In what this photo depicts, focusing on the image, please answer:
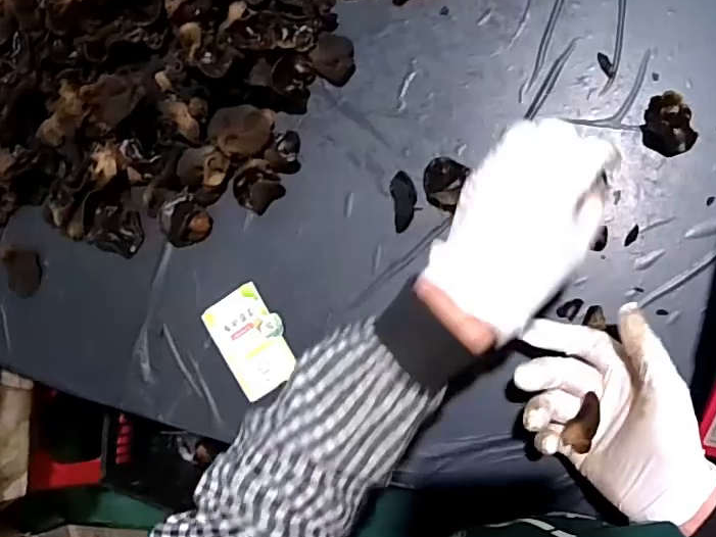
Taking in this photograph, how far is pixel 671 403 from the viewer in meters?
0.32

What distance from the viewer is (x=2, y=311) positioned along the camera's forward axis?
0.57 m

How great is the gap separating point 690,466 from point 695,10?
0.34m

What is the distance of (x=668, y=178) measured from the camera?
0.41 metres

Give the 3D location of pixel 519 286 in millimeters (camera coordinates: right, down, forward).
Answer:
(85, 10, 324)

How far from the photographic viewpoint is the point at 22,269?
54.8 cm

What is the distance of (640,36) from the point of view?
41.5 centimetres

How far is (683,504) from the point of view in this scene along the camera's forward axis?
1.004 feet

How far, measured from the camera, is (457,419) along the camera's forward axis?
17.41 inches

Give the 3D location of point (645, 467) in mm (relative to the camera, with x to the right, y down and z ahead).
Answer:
(163, 119, 323)

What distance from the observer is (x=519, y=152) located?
0.34 m

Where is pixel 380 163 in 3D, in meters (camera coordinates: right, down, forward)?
(0.017, -0.079, 0.468)

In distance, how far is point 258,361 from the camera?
1.585 feet
